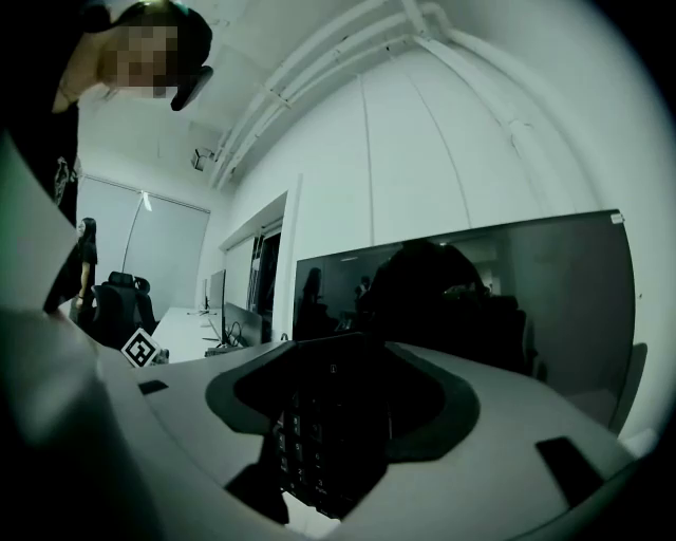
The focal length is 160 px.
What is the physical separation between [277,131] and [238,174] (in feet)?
4.676

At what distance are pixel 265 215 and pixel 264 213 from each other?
0.020 m

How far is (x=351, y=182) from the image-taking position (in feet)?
2.144

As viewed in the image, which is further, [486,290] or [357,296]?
[357,296]

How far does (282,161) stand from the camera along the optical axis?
1.222 m

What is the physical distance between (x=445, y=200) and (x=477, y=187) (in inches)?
4.15

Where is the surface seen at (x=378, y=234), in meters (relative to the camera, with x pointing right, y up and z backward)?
(0.136, 0.105, -0.533)

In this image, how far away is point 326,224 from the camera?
69.9 centimetres

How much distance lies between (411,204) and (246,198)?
1959 millimetres

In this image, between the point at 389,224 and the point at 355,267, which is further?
the point at 389,224

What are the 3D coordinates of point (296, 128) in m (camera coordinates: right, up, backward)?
(-0.413, 1.325, -1.254)

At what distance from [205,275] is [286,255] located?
8.108ft

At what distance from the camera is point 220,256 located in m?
2.474

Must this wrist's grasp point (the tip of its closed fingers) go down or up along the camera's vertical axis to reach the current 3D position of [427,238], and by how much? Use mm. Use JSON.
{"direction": "up", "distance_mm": 91}

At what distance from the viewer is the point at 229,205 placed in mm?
2599

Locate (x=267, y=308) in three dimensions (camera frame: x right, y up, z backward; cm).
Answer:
(-71.6, -43.5, -151.0)

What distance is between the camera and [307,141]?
1.012 m

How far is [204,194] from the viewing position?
2.235 metres

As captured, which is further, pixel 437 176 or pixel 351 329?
pixel 437 176

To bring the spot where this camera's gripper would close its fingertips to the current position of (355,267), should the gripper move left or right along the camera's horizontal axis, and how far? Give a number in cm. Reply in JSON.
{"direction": "right", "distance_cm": 3.7}

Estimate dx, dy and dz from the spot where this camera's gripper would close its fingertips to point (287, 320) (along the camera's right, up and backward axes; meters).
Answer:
(-0.249, -0.227, -0.654)

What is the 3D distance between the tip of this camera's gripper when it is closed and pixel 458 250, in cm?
19.2

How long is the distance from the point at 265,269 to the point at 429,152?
162.7 cm

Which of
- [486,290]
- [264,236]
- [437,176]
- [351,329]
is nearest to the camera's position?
[486,290]

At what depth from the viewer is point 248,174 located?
2.039 m

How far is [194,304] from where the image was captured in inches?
82.76

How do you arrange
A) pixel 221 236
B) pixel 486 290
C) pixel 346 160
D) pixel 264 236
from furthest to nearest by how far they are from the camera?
pixel 221 236
pixel 264 236
pixel 346 160
pixel 486 290
